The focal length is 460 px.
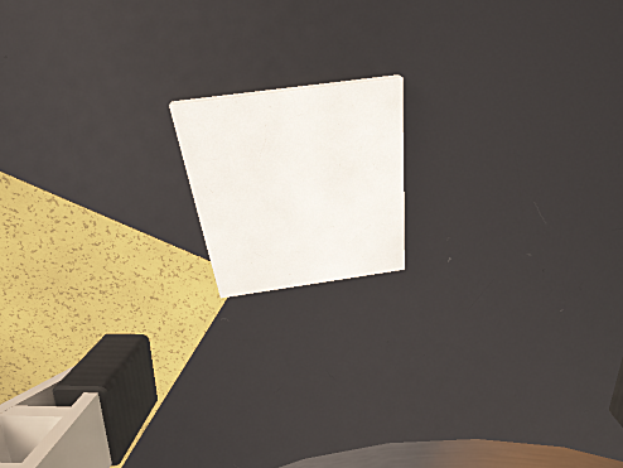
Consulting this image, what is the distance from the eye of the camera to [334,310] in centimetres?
27.8

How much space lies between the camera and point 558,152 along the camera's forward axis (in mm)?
243

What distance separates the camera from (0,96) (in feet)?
0.68

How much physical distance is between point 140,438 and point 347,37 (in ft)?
0.91

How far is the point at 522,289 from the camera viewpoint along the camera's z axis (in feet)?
0.94

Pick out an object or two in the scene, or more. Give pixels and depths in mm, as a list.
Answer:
- tile (298, 182): 229 mm

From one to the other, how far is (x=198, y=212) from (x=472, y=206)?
14.6 centimetres

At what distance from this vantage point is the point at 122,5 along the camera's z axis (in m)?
0.20

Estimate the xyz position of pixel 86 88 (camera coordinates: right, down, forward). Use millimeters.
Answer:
(-96, -61, 208)

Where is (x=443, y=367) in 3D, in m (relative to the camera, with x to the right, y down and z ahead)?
(0.091, 0.093, 0.310)

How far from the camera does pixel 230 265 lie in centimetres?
24.7

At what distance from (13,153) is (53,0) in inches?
2.71

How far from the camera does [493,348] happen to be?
12.08 inches

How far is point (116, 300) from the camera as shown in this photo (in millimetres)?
258
